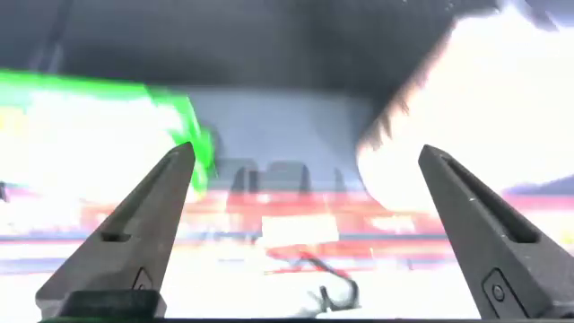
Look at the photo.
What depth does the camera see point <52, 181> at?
9.6 inches
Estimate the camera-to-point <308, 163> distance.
13.5 inches
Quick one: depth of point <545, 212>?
13.9 inches
